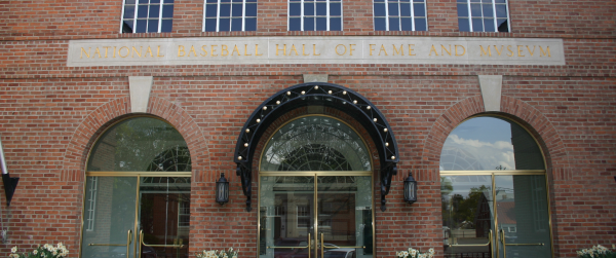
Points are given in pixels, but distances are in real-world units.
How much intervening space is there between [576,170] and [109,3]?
32.4 feet

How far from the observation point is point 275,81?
8852 millimetres

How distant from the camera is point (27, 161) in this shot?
28.5ft

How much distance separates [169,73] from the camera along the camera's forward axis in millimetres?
8898

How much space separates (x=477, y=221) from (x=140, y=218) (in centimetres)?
652

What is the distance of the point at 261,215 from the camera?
8.61m

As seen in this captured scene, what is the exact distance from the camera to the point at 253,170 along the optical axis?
8656mm

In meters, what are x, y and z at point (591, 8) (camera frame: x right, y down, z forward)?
(5.83, -2.47, 9.18)

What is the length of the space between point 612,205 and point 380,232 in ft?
14.5

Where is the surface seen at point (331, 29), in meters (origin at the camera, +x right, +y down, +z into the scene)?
(0.47, -2.04, 9.17)

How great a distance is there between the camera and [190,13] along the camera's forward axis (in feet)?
30.0

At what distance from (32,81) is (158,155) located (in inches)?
116

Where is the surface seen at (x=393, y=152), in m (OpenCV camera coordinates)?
(1.47, 0.41, 7.68)

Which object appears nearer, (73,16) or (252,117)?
(252,117)

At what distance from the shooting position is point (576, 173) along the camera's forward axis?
854 centimetres

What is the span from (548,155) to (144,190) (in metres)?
7.95

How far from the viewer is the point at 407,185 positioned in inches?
320

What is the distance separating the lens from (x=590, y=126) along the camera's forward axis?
8734 millimetres

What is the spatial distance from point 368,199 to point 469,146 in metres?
2.32
